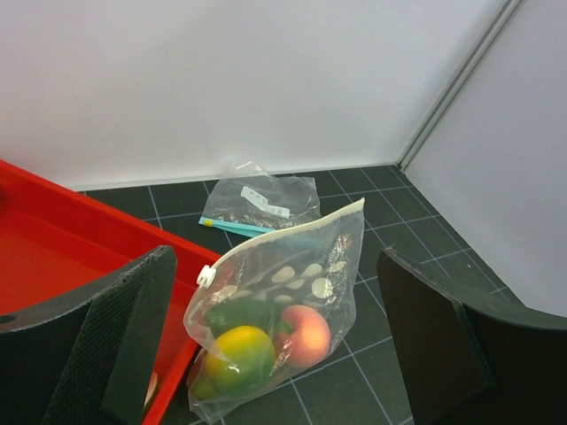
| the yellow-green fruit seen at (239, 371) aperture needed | 72 mm |
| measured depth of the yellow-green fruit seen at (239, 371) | 338 mm |
